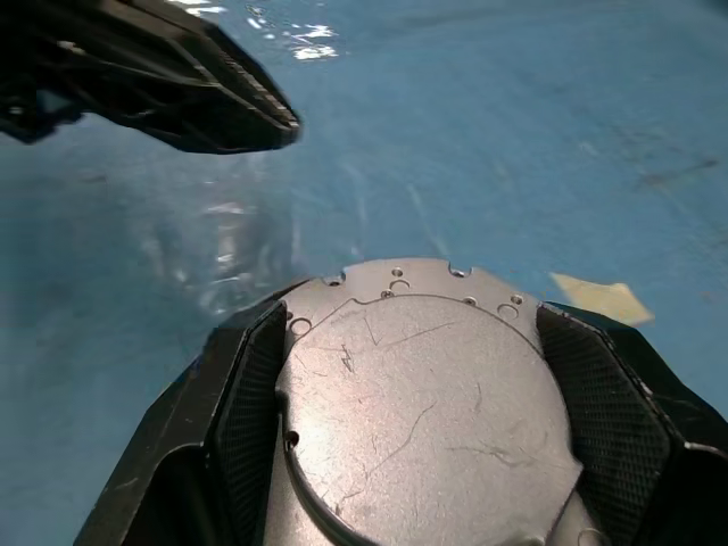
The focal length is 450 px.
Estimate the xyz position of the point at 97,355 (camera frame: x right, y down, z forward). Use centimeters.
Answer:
(-9.4, 2.8, 15.7)

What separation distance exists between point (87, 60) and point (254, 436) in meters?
0.090

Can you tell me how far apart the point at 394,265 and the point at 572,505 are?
0.061 metres

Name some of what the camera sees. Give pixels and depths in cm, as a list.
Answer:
- lid (414, 398): 8.1 cm

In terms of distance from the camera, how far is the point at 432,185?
0.696 ft

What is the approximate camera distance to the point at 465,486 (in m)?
0.070

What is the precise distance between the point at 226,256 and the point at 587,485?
0.151 meters

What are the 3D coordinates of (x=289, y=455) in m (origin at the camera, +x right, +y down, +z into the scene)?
(-0.012, 0.031, 0.076)

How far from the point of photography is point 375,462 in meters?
0.073

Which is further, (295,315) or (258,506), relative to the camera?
(295,315)

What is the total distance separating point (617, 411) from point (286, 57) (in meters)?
0.288

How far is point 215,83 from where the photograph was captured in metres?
0.097

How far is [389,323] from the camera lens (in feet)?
0.307

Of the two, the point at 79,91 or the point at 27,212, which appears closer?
the point at 79,91

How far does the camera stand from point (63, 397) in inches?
5.82

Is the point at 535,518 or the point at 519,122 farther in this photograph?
the point at 519,122

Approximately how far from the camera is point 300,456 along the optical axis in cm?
7.5

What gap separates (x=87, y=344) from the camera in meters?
0.160
